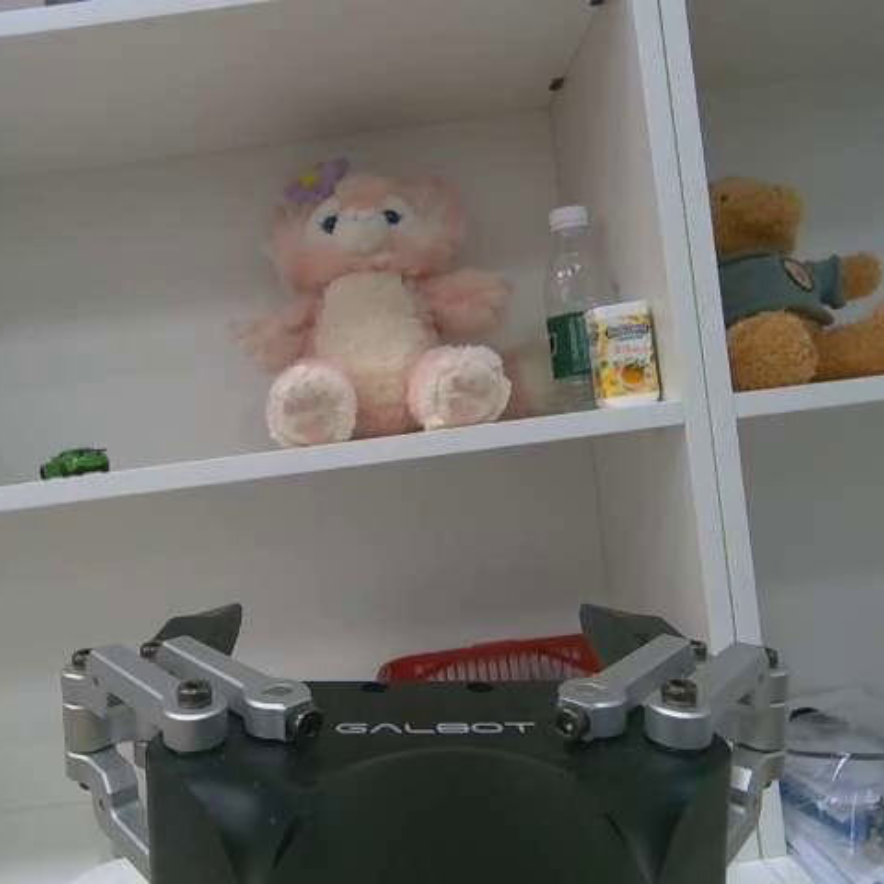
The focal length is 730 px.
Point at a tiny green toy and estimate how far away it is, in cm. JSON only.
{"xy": [74, 461], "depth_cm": 61.3}
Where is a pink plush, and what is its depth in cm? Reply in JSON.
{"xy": [374, 354], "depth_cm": 61.7}
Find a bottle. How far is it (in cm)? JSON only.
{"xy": [575, 286], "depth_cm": 62.2}
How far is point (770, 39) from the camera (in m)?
0.672
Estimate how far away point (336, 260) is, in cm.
65.0
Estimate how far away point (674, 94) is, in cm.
52.6
